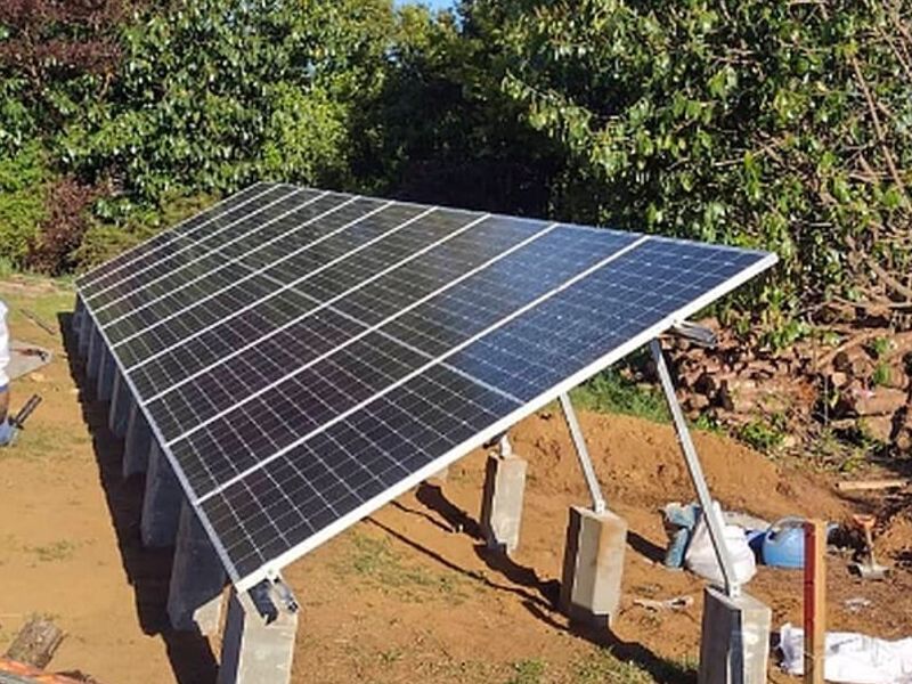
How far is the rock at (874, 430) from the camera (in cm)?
1303.9
